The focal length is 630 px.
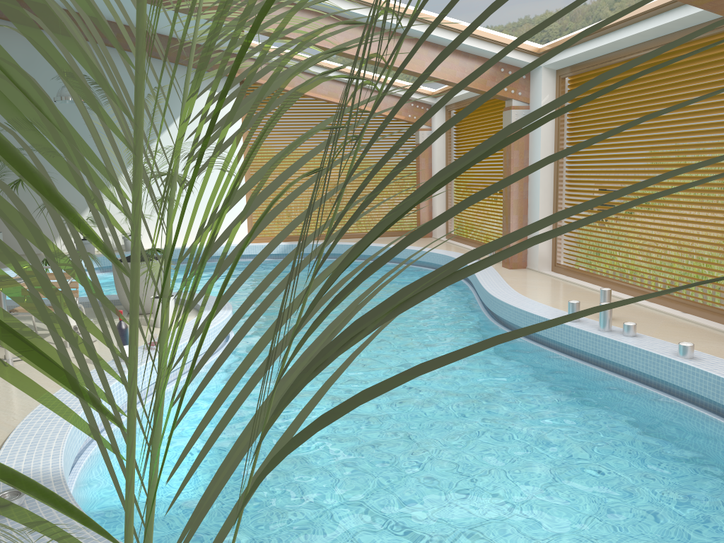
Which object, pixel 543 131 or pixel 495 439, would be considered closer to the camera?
pixel 495 439

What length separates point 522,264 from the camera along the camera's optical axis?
1003cm

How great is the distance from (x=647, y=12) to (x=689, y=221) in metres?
2.32

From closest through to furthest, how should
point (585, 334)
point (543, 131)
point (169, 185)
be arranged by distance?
point (169, 185) < point (585, 334) < point (543, 131)

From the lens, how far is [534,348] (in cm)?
653

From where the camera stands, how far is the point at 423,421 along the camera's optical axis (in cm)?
473

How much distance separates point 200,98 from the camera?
13.7 meters

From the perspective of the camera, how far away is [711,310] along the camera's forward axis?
6.46 metres

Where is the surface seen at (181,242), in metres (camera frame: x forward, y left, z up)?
(14.08, 4.06, 0.66)

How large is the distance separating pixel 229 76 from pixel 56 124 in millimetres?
110

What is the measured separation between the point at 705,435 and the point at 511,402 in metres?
1.37

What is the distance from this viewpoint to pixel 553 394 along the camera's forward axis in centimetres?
523

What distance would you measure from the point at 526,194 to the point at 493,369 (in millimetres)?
4696

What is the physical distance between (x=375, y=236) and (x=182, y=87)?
47.3 feet

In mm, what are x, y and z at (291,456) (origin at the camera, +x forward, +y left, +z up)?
(4206, 472, -1240)

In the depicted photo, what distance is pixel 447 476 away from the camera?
387cm

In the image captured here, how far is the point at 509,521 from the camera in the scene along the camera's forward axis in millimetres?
3370

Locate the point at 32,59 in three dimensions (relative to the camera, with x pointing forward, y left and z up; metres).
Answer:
(12.95, 6.81, 4.39)

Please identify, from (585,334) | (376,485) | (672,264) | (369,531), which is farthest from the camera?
(672,264)

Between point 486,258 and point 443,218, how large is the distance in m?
0.03

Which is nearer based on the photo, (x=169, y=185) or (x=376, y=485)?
(x=169, y=185)

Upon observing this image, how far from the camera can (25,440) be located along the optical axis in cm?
375
